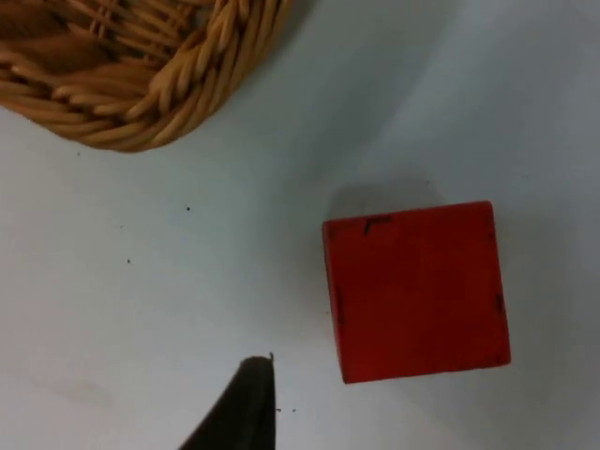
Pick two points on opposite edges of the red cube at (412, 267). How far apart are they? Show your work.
Physical size ≈ 4.8 cm
Endpoints: (405, 210), (426, 374)
Apparent size = √((426 - 405)² + (374 - 210)²) = 165 px
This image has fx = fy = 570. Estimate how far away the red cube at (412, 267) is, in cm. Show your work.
Depth = focal length × physical size / apparent size = 570 × 4.8 / 165 = 16.6 cm
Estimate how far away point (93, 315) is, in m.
0.216
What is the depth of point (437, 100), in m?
0.217
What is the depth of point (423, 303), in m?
0.166
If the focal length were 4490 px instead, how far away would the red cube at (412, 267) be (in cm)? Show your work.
Depth = focal length × physical size / apparent size = 4490 × 4.8 / 165 = 130.6 cm
